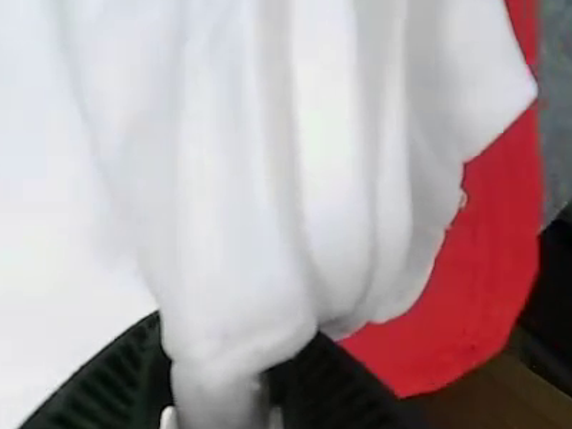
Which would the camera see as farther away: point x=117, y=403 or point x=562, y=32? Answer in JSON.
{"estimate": "point x=562, y=32"}
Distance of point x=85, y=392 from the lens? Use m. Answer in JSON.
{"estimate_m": 0.101}
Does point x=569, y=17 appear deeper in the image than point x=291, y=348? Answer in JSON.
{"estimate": true}
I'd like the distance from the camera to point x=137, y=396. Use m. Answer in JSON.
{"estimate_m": 0.101}
